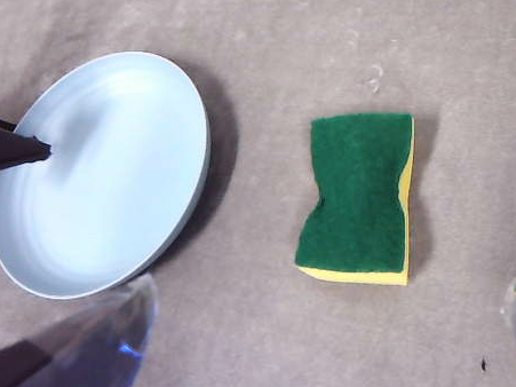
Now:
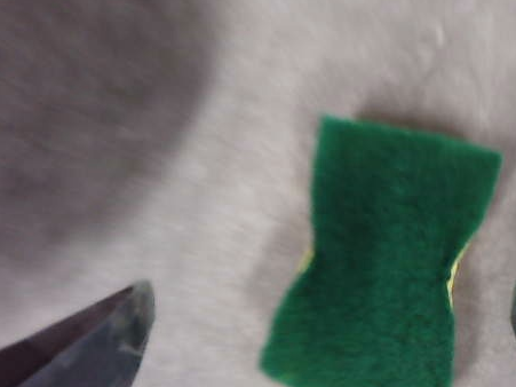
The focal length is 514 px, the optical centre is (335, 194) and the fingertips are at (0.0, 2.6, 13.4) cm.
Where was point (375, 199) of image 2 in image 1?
[344, 153]
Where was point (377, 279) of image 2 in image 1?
[353, 196]
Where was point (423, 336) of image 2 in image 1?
[383, 221]
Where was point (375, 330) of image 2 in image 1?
[355, 222]
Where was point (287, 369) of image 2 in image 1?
[309, 257]
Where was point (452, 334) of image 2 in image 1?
[401, 219]
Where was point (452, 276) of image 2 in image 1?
[400, 192]
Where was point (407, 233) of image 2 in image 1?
[365, 167]
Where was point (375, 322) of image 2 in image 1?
[355, 219]
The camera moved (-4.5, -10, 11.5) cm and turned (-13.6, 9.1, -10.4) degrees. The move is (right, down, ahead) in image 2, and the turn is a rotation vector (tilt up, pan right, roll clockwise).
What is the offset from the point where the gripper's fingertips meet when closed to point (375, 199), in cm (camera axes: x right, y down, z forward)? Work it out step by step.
Match in image 1: (344, 153)
Lens distortion: small
Without the rotation = (344, 153) rotated by (13.6, -9.1, 10.4) degrees = (280, 20)
Shift in y = 20 - 199 = -179 px
Pixels from centre = 20 - 194 = -174 px
Depth = (focal length · move down - pixels from centre · move ahead) / shift = (514 · (-10) - (-174) · 11.5) / (-179) = (-5140 - (-2001)) / (-179) = -3139 / (-179) = 17.5 cm
Right of the camera = (x - centre x) · depth / focal length = (375 - 335) · 17.5 / 514 = 1.4 cm
Down from the camera = (y - centre y) · depth / focal length = (199 - 194) · 17.5 / 514 = 0.2 cm
Offset = (right, down, depth) - fingertips = (1.4, 0.2, 17.5) - (0.0, 2.6, 13.4) = (1.4, -2.4, 4.1) cm
Is that point where the fingertips would close? no
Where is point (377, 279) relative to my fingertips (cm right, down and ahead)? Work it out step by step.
Match in image 1: (353, 196)
Lens distortion: small
Without the rotation = (353, 196) rotated by (13.6, -9.1, 10.4) degrees = (281, 68)
Shift in y = 68 - 279 = -211 px
Pixels from centre = 68 - 194 = -126 px
Depth = (focal length · move down - pixels from centre · move ahead) / shift = (514 · (-10) - (-126) · 11.5) / (-211) = (-5140 - (-1449)) / (-211) = -3691 / (-211) = 17.5 cm
Right of the camera = (x - centre x) · depth / focal length = (377 - 335) · 17.5 / 514 = 1.4 cm
Down from the camera = (y - centre y) · depth / focal length = (279 - 194) · 17.5 / 514 = 2.9 cm
Offset = (right, down, depth) - fingertips = (1.4, 2.9, 17.5) - (0.0, 2.6, 13.4) = (1.4, 0.3, 4.1) cm
Is that point where the fingertips would close? no
